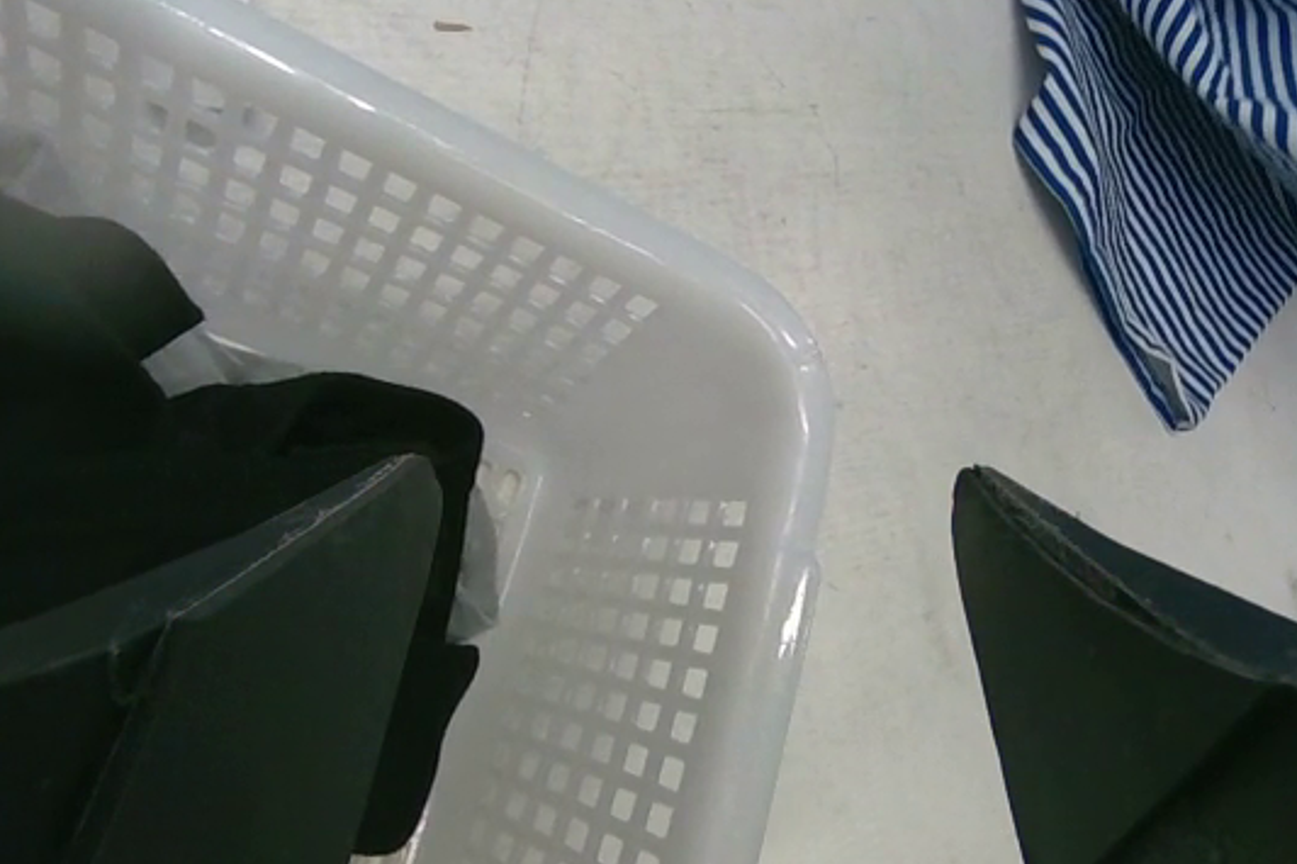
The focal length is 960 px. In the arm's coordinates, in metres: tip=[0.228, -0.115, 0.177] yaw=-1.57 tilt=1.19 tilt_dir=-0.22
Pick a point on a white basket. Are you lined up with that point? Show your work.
White basket: at (346, 227)
Where the gripper would land if lowered vertically: (469, 541)
Error right in the image ~ -0.046 m
Error up in the image ~ 0.067 m
Image right, in the arm's axes = (cos(yaw), sin(yaw)) = (cos(-1.57), sin(-1.57)) = (0.001, -1.000)
Image up, in the arm's axes = (-sin(yaw), cos(yaw)) = (1.000, 0.001)
Move = error right * image right + error up * image up = -0.046 * (0.001, -1.000) + 0.067 * (1.000, 0.001) = (0.067, 0.046) m
New position = tip + move = (0.228, -0.115) + (0.067, 0.046) = (0.295, -0.069) m
Length of the move = sqrt(0.067**2 + 0.046**2) = 0.081 m
Lined up (within 0.02 m)? 0.081 >= 0.02, so no
